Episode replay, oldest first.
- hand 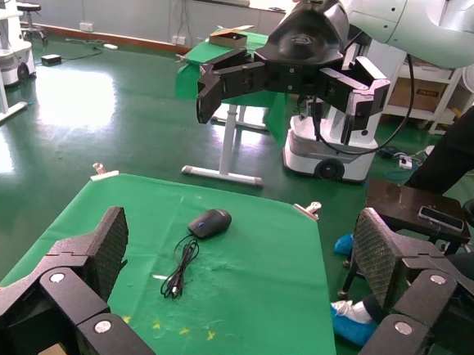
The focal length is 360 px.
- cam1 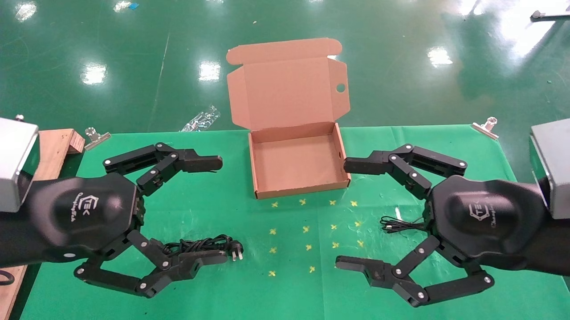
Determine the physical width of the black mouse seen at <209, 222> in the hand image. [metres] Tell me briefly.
Probably around 0.057 meters.
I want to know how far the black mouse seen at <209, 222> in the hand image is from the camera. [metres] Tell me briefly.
0.764 meters from the camera.
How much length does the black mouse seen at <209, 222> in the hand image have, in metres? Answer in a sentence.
I'd guess 0.096 meters.
